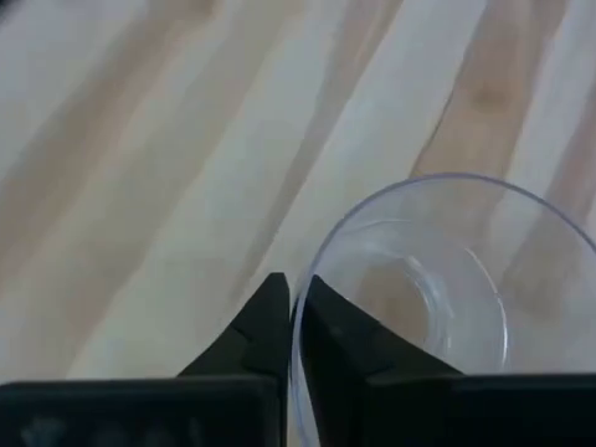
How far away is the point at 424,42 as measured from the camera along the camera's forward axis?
0.779 feet

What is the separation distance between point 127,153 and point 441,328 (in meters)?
0.167

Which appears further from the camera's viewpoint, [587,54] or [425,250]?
[587,54]

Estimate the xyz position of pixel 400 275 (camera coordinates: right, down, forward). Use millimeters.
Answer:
(46, 23, 189)

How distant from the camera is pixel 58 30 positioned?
0.209m

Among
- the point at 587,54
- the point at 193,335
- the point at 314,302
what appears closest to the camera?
the point at 314,302

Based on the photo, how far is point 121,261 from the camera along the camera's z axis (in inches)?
6.91

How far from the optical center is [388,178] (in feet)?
0.677

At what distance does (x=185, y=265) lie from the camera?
179 mm

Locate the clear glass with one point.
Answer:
(451,298)

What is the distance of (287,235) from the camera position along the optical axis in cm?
19.0

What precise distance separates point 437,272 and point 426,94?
98mm

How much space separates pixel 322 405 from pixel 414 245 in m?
0.124

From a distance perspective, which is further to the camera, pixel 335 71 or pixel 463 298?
pixel 335 71

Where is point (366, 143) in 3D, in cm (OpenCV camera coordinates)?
(3.5, -4.1, 21.1)

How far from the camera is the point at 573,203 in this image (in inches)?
8.50

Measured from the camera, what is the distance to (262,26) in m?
0.227

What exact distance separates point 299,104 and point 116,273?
12.4cm
